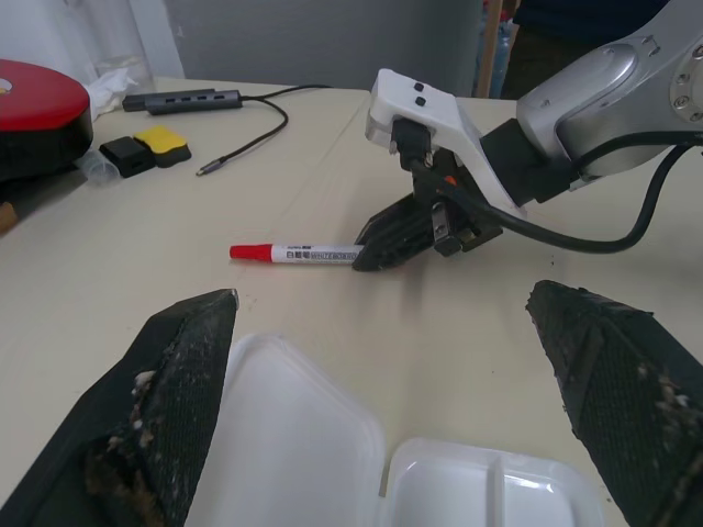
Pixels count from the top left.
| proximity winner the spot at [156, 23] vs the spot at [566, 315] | The spot at [566, 315]. |
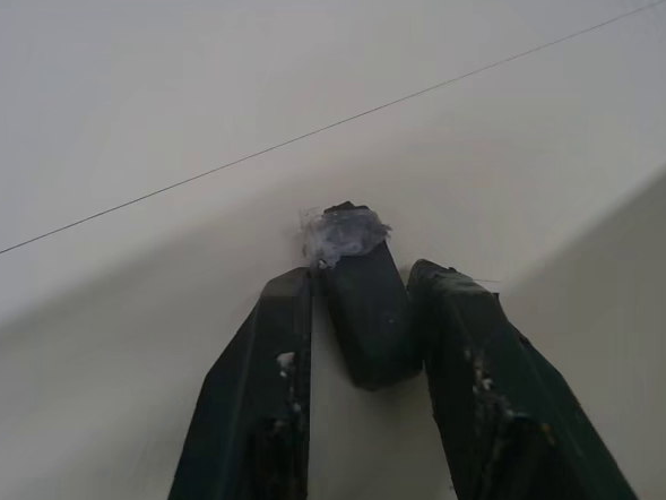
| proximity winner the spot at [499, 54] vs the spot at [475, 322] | The spot at [475, 322]. |
